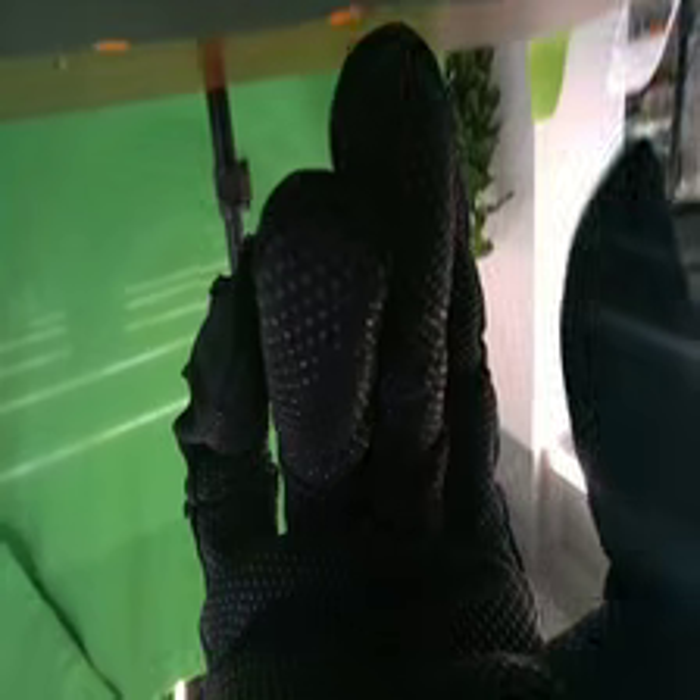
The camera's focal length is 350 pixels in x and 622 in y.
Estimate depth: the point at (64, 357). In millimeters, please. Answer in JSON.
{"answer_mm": 1036}
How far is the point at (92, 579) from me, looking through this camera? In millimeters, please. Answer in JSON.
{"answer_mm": 1160}
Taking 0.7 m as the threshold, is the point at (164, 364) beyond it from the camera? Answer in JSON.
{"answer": true}
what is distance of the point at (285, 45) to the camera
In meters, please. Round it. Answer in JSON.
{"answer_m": 0.28}
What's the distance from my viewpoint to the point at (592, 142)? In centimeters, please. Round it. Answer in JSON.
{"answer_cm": 265}
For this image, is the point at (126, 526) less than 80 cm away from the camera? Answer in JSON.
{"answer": false}
